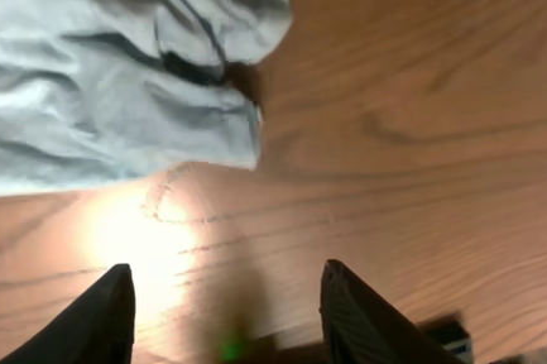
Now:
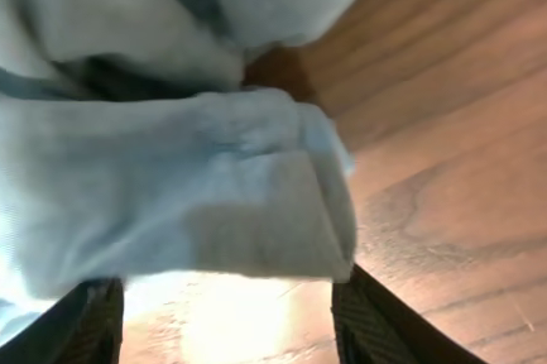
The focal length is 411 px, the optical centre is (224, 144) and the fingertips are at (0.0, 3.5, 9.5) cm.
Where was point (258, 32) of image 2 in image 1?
[233, 56]
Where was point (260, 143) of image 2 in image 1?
[230, 108]
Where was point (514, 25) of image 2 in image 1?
[336, 76]
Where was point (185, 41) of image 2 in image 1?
[205, 55]
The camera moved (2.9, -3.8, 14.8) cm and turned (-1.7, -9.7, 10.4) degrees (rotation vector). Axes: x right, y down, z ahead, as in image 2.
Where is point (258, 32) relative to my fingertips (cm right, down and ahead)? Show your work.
Same point in image 1: (233, 56)
Lens distortion: small
With the camera's turn undone = (233, 56) rotated by (1.7, 9.7, -10.4) degrees = (286, 35)
Shift in x = 286 - 258 = 28 px
Pixels from centre = 286 - 224 = 62 px
Depth = (focal length * move right - pixels from centre * move ahead) / shift = (411 * 2.9 - 62 * 14.8) / 28 = (1191.9 - 917.6) / 28 = 274.3 / 28 = 9.8 cm
Right of the camera = (x - centre x) * depth / focal length = (258 - 224) * 9.8 / 411 = 0.8 cm
Down from the camera = (y - centre y) * depth / focal length = (32 - 144) * 9.8 / 411 = -2.7 cm
Offset = (right, down, depth) - fingertips = (0.8, -2.7, 9.8) - (0.0, 3.5, 9.5) = (0.8, -6.2, 0.3) cm
Would closing now pinch that exact spot? no
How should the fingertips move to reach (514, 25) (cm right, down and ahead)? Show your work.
Same point in image 1: (336, 76)
Lens distortion: small
With the camera's turn undone = (336, 76) rotated by (1.7, 9.7, -10.4) degrees = (399, 32)
Shift in x = 399 - 514 = -115 px
Pixels from centre = 399 - 224 = 175 px
Depth = (focal length * move right - pixels from centre * move ahead) / shift = (411 * 2.9 - 175 * 14.8) / (-115) = (1191.9 - 2590) / (-115) = -1398.1 / (-115) = 12.2 cm
Right of the camera = (x - centre x) * depth / focal length = (514 - 224) * 12.2 / 411 = 8.6 cm
Down from the camera = (y - centre y) * depth / focal length = (25 - 144) * 12.2 / 411 = -3.5 cm
Offset = (right, down, depth) - fingertips = (8.6, -3.5, 12.2) - (0.0, 3.5, 9.5) = (8.6, -7.0, 2.7) cm
Would closing now pinch that exact spot? no
